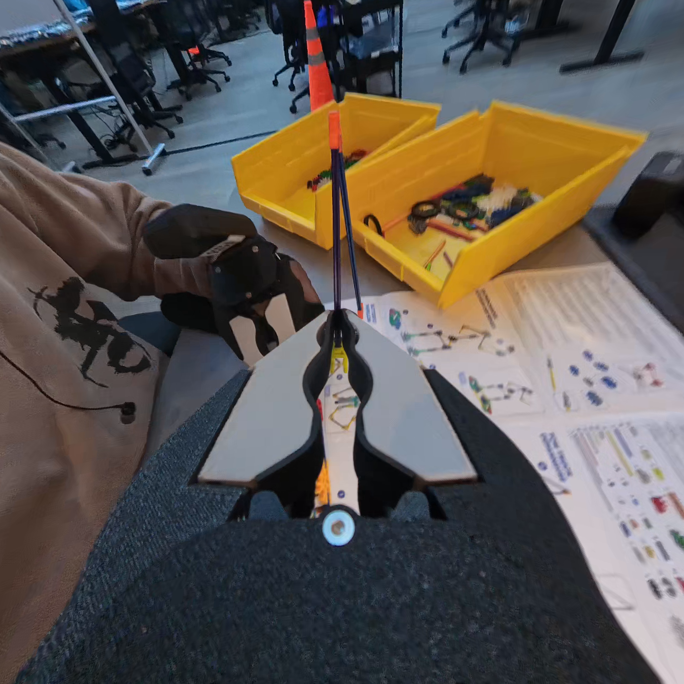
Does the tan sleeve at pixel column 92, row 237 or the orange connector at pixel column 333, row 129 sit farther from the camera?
the tan sleeve
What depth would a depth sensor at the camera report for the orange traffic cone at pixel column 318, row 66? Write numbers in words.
eighty-one inches
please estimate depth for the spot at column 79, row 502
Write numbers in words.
ten inches
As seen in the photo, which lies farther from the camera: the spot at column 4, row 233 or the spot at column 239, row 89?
the spot at column 239, row 89
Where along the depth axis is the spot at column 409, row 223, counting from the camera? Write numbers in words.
eighteen inches
